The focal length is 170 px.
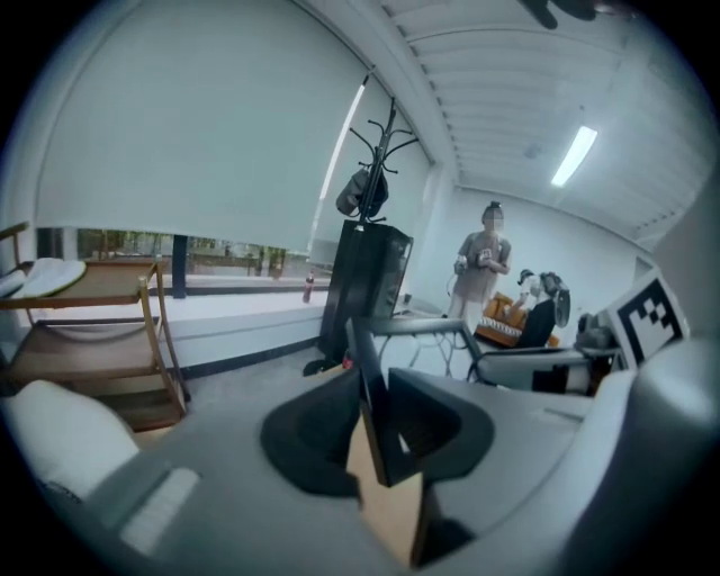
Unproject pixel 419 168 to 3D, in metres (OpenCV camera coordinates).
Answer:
(0.734, -1.580, 2.017)

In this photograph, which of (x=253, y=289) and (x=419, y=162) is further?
(x=419, y=162)

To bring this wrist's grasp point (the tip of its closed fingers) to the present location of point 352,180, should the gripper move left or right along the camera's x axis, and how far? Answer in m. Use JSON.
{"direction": "left", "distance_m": 0.077}

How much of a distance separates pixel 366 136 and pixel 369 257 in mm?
1142

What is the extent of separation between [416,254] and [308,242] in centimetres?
175.1

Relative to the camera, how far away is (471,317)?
1362 mm

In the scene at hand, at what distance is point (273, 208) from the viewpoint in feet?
3.025

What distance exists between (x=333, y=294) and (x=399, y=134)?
1.852 metres

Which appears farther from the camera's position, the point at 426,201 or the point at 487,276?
the point at 426,201

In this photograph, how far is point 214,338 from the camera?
0.690 m

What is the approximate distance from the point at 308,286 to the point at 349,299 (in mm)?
370

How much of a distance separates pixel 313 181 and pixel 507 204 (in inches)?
130.35

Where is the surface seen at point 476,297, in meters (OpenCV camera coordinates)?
(0.975, 0.126, 1.340)

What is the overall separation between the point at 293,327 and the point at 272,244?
57.0 cm

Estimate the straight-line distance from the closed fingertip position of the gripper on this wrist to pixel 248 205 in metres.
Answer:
1.075

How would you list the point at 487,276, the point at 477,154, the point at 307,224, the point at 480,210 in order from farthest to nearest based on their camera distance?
1. the point at 480,210
2. the point at 477,154
3. the point at 487,276
4. the point at 307,224

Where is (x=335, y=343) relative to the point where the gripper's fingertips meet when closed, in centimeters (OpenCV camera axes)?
(-19.0, 32.0, 89.5)

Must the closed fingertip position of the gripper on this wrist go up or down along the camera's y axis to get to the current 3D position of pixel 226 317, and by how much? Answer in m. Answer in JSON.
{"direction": "down", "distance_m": 0.124}

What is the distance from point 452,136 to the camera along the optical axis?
1814mm

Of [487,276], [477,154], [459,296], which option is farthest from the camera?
[477,154]

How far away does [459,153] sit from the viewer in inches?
83.48

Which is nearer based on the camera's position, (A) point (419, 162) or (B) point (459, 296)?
(B) point (459, 296)

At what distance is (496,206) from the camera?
124.4 cm

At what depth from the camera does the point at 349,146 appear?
113.8 centimetres

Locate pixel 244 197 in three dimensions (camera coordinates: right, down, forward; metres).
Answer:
(-0.666, -0.475, 0.765)

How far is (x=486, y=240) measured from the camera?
1.328 meters

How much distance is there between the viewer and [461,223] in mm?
2893
